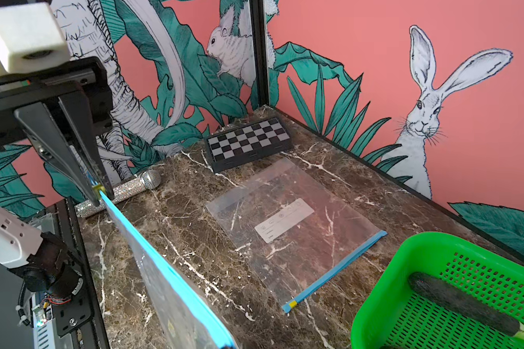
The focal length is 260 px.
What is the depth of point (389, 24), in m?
0.52
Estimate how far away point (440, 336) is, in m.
0.42
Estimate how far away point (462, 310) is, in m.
0.42
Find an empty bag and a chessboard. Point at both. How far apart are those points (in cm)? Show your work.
Empty bag: pixel (292, 227), depth: about 59.9 cm
Chessboard: pixel (247, 141), depth: about 76.3 cm
Difference across the image: about 23.9 cm
Depth difference = 76.3 - 59.9 = 16.4 cm
Distance = sqrt(difference across the image^2 + depth difference^2) = sqrt(23.9^2 + 16.4^2) = 29.0 cm
